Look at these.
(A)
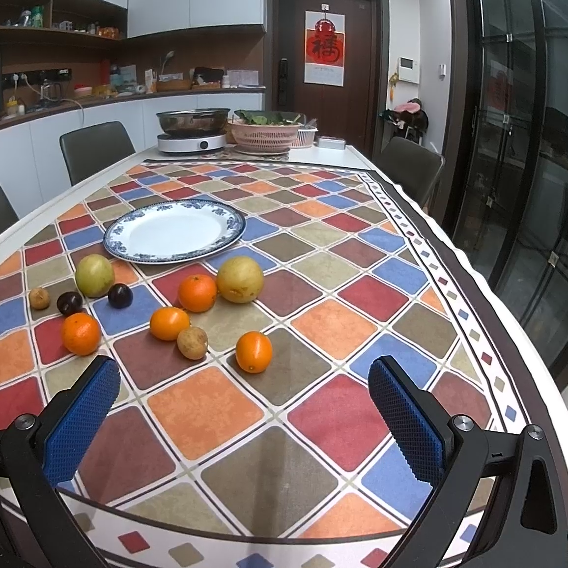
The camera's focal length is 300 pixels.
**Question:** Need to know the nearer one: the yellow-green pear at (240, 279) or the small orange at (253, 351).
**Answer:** the small orange

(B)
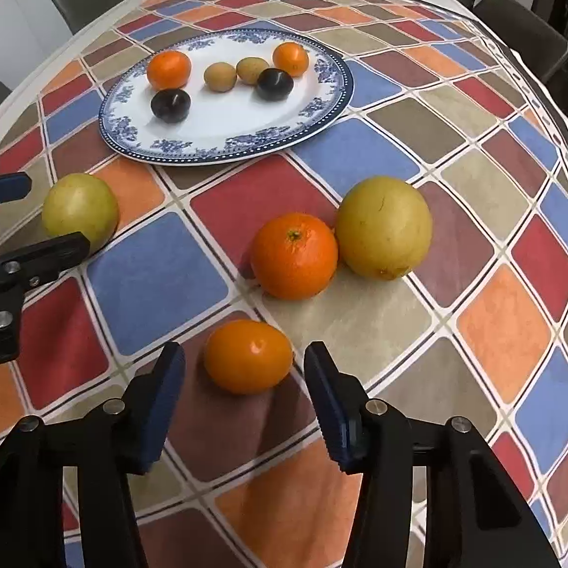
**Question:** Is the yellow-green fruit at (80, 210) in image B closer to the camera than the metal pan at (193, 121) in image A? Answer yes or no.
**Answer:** yes

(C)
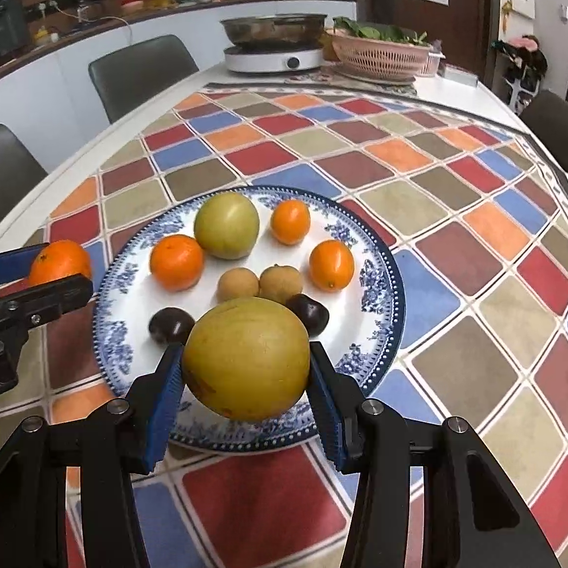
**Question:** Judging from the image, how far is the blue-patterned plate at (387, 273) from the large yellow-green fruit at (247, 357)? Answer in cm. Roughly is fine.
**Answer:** 14 centimeters

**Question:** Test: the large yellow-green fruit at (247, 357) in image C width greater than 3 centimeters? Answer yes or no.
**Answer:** yes

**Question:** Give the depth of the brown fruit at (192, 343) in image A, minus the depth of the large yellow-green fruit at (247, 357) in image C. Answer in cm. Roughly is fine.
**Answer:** 14 centimeters

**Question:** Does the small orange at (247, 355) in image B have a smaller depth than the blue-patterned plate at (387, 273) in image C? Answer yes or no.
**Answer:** yes

